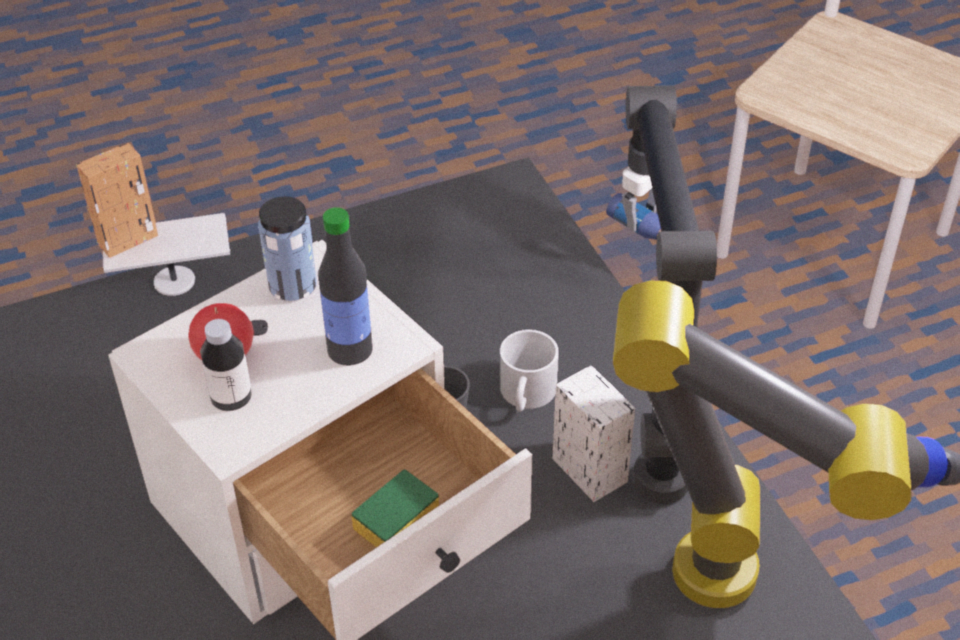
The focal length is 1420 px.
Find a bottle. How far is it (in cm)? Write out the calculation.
Position in the image: (344, 294)
Endpoints: (319, 289), (366, 283)
Apparent size = sqrt((366 - 319)^2 + (289 - 283)^2) = 47 px
Actual size ≈ 5.8 cm
Distance = focal length * actual size / apparent size = 1420 * 5.8 / 47 = 175.2 cm
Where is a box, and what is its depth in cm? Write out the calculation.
Position in the image: (592, 433)
Endpoints: (590, 497), (596, 371)
Apparent size = sqrt((596 - 590)^2 + (497 - 371)^2) = 126 px
Actual size ≈ 18.9 cm
Distance = focal length * actual size / apparent size = 1420 * 18.9 / 126 = 213.0 cm
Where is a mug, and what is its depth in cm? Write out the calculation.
Position in the image: (528, 358)
Endpoints: (529, 330), (529, 408)
Apparent size = 408 - 330 = 78 px
Actual size ≈ 12.1 cm
Distance = focal length * actual size / apparent size = 1420 * 12.1 / 78 = 220.3 cm
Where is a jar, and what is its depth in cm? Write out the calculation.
Position in the image: (287, 248)
Endpoints: (279, 197), (296, 299)
Apparent size = sqrt((296 - 279)^2 + (299 - 197)^2) = 103 px
Actual size ≈ 14.2 cm
Distance = focal length * actual size / apparent size = 1420 * 14.2 / 103 = 195.8 cm
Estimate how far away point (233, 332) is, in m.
1.787
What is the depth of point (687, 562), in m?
1.949
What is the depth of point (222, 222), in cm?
235.7
